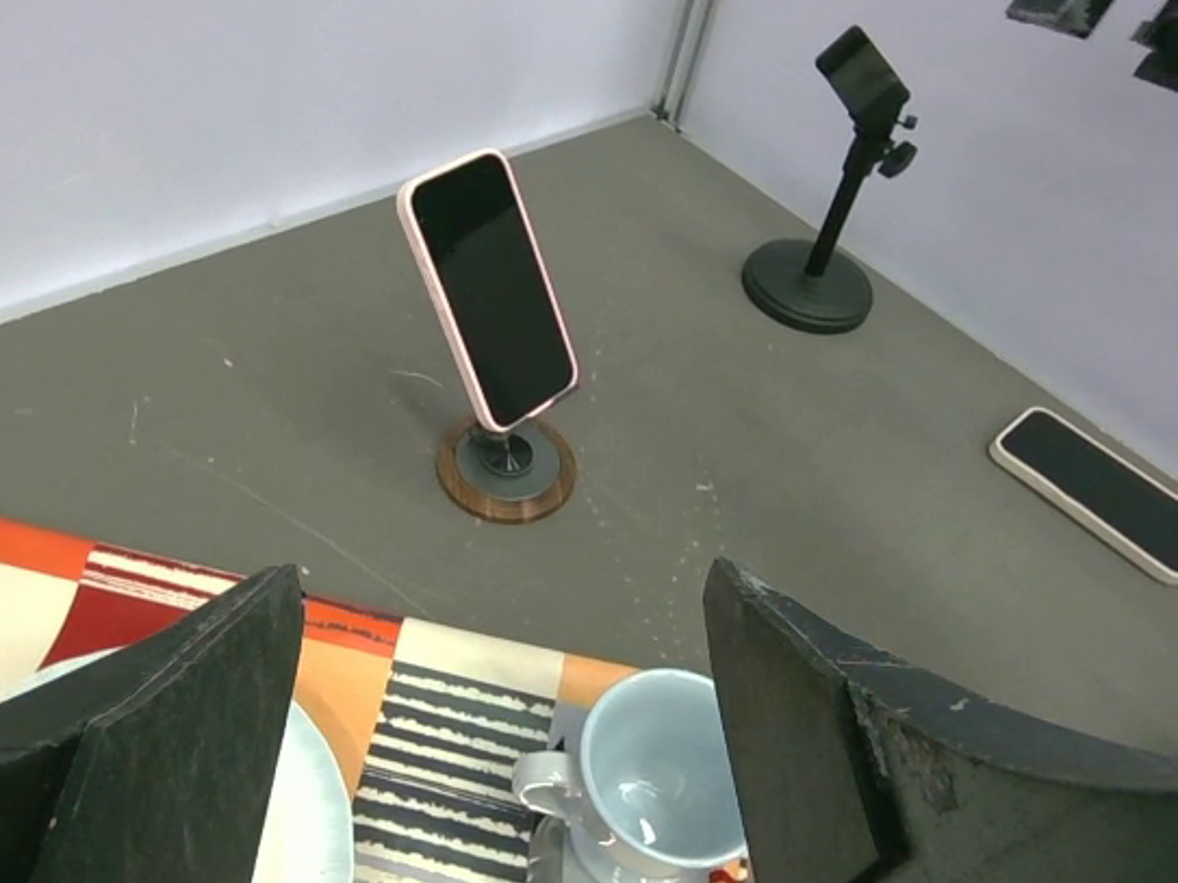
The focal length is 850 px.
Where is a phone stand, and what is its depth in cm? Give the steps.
Position in the image: (515, 480)
Opposite edges: (436, 470), (575, 474)
Apparent size = sqrt((575 - 436)^2 + (474 - 470)^2) = 139 px
Physical size ≈ 9.3 cm
Depth = focal length * physical size / apparent size = 850 * 9.3 / 139 = 56.9 cm
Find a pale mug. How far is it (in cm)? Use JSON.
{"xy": [645, 801], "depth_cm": 42.0}
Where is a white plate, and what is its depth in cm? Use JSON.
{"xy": [302, 881], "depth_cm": 37.4}
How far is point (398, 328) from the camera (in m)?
0.65
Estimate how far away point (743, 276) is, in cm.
73.7
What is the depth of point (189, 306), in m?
0.64
